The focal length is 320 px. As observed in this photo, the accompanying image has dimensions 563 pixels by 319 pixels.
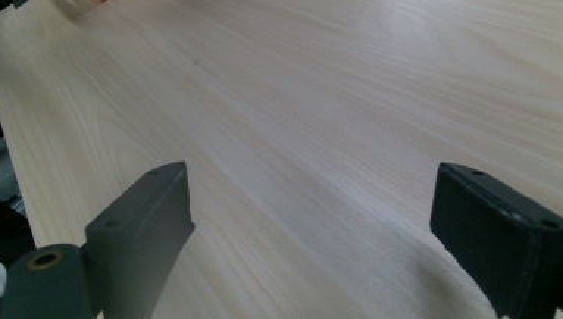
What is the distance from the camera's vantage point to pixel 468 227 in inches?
3.21

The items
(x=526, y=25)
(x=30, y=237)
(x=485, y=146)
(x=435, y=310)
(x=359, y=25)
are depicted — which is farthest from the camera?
(x=30, y=237)

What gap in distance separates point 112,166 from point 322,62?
0.491 feet

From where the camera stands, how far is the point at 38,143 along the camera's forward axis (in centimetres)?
24.3

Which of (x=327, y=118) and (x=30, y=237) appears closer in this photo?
(x=327, y=118)

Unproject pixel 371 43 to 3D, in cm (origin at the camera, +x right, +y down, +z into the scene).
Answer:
(5.5, -7.2, 19.6)

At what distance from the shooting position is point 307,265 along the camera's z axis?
0.447 ft

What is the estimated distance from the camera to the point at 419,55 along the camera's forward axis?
7.08 inches

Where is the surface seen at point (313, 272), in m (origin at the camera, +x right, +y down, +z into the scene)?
(0.014, 0.047, 0.134)

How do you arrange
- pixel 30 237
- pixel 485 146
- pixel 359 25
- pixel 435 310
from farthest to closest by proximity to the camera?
pixel 30 237, pixel 359 25, pixel 485 146, pixel 435 310

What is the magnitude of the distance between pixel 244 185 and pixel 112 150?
106mm

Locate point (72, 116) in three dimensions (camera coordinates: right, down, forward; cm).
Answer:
(-16.4, -3.4, 25.0)

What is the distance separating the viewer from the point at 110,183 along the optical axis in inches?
7.77

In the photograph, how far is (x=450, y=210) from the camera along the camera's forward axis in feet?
0.290

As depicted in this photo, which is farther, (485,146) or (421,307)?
(485,146)

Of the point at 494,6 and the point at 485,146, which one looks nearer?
the point at 485,146

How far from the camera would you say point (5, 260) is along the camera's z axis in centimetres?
27.4

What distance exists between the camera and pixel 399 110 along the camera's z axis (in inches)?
6.47

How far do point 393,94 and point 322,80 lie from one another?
4.3 centimetres

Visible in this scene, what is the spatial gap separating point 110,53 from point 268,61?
164mm

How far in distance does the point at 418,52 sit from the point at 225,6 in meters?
0.169

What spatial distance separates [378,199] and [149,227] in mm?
102

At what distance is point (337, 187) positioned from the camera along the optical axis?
5.98 inches
